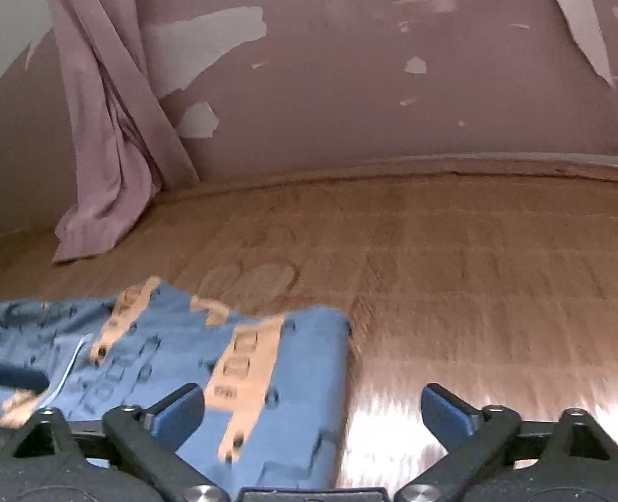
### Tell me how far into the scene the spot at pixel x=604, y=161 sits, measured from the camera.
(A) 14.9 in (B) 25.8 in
A

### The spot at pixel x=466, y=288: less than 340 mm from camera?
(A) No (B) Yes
B

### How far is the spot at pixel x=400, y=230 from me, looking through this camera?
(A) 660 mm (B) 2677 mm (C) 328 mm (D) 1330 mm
C

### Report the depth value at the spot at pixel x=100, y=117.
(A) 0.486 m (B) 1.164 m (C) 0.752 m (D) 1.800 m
A

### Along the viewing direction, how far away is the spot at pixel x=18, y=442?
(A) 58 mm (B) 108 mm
A

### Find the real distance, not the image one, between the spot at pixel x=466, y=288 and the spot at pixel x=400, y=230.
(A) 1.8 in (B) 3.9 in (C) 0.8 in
B

